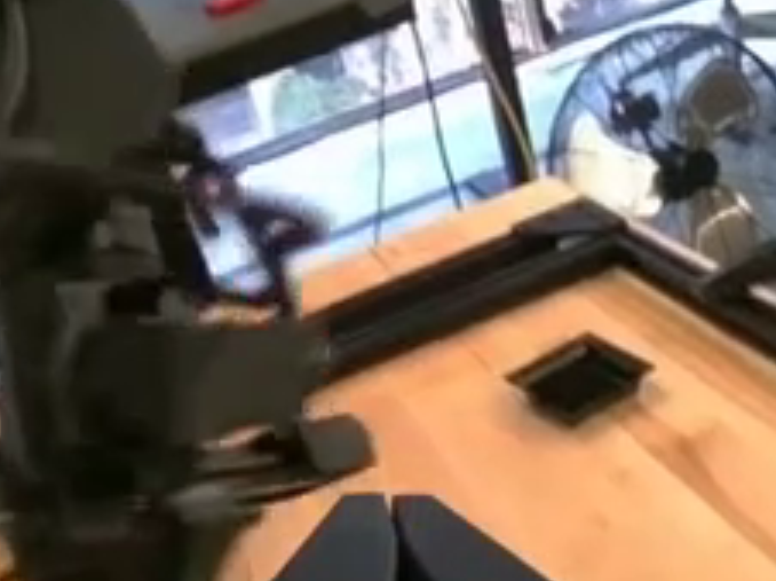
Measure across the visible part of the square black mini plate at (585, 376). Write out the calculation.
Actual size ≈ 6.3 cm
Edge pixels: (534, 403), (628, 352)
Apparent size = √((628 − 534)² + (403 − 352)²) = 107 px
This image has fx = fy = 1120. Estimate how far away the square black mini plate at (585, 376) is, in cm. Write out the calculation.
Distance = focal length × actual size / apparent size = 1120 × 6.3 / 107 = 65.9 cm
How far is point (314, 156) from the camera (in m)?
3.548
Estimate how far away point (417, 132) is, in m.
3.443
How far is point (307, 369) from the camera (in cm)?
32.1
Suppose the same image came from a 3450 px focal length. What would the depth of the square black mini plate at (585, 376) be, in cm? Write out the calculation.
Distance = focal length × actual size / apparent size = 3450 × 6.3 / 107 = 203.1 cm
